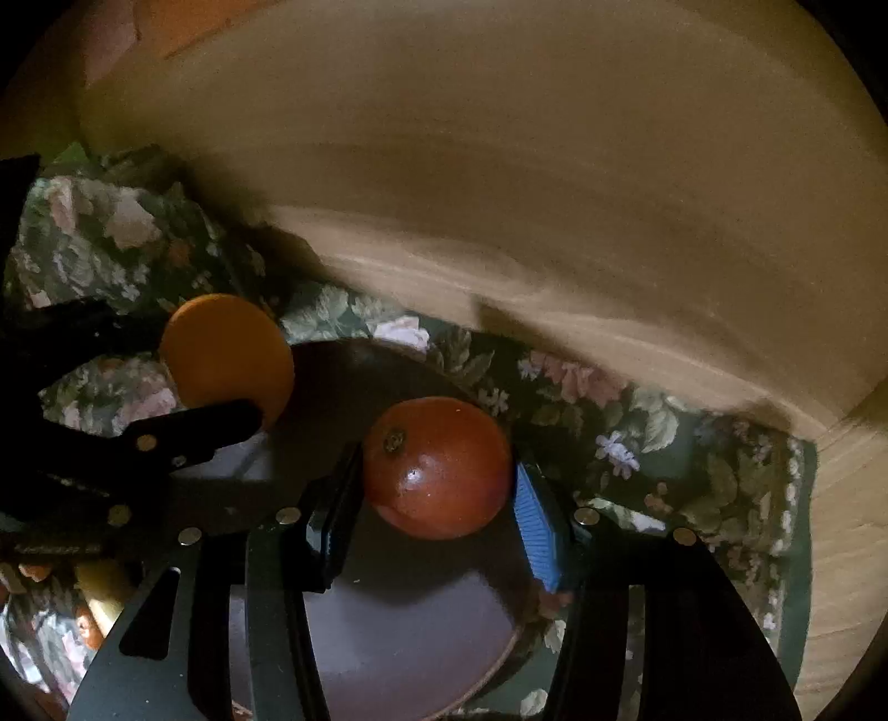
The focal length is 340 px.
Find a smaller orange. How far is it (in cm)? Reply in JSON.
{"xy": [223, 351], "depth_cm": 11.2}
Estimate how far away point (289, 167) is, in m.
0.167
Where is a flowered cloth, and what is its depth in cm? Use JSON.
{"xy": [642, 456], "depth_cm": 15.4}
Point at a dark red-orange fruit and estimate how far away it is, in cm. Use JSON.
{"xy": [439, 474], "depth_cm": 9.0}
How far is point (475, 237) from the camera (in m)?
0.163
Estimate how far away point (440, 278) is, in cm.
19.3
